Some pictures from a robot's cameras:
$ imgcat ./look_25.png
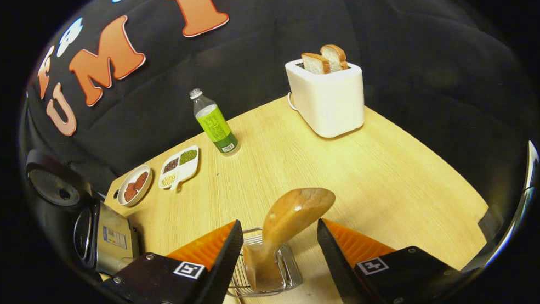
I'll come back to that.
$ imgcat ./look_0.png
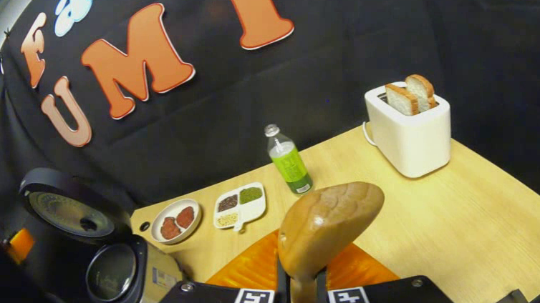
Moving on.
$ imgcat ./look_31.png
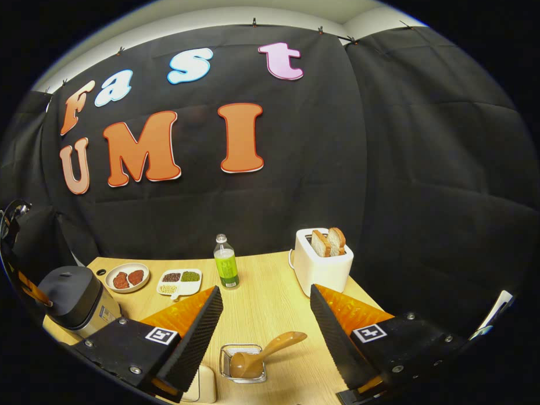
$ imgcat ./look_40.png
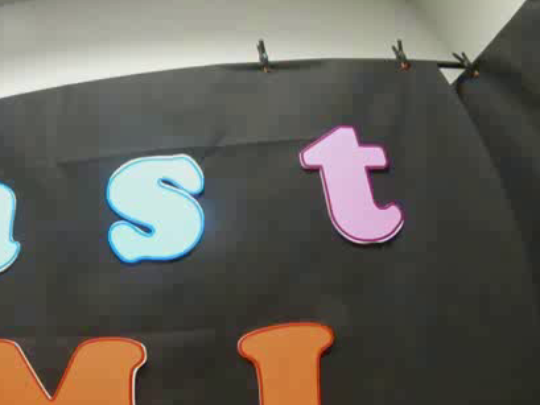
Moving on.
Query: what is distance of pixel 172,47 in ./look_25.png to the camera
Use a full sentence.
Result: From where the picture was taken, pixel 172,47 in ./look_25.png is about 16.4 inches away.
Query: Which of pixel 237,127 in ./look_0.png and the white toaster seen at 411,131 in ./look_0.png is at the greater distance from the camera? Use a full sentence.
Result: Looking at pixel 237,127 in ./look_0.png and the white toaster seen at 411,131 in ./look_0.png, the one further back is pixel 237,127 in ./look_0.png.
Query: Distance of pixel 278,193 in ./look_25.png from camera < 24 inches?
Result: yes
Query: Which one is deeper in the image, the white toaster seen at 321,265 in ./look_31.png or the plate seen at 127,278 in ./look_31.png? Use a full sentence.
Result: Comparing the white toaster seen at 321,265 in ./look_31.png and the plate seen at 127,278 in ./look_31.png, the more distant object is the plate.
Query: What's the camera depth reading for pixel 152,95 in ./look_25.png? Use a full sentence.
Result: The scene depth at pixel 152,95 in ./look_25.png is 19.8 inches.
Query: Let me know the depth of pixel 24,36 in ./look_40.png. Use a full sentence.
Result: The camera sees pixel 24,36 in ./look_40.png at a depth of 64.2 inches.
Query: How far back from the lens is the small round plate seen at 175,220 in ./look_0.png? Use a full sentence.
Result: The distance between the camera and the small round plate seen at 175,220 in ./look_0.png comes out to 26.1 inches.
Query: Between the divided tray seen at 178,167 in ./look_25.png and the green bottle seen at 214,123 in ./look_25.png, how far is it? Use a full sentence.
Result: The straight-line distance between the green bottle seen at 214,123 in ./look_25.png and the divided tray seen at 178,167 in ./look_25.png is 8.8 inches.
